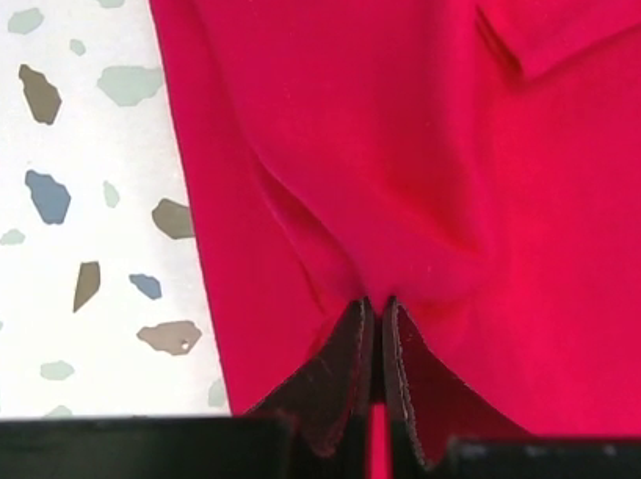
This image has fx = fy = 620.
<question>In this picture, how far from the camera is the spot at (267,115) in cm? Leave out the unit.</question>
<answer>17.9</answer>
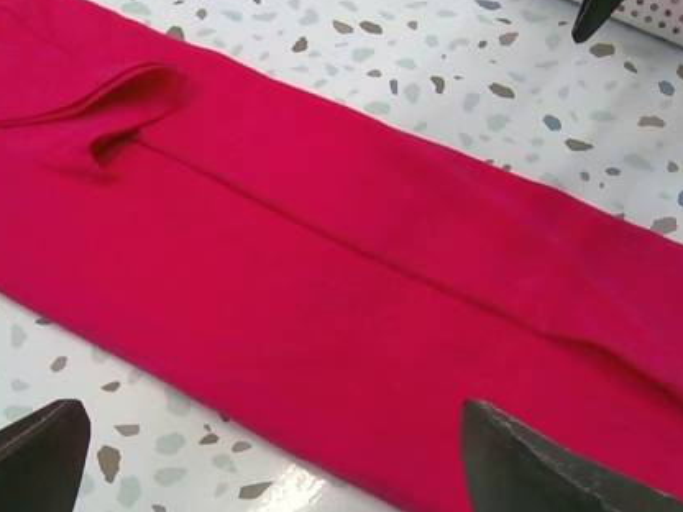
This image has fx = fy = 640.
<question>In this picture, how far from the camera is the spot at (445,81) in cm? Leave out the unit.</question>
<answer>50.0</answer>
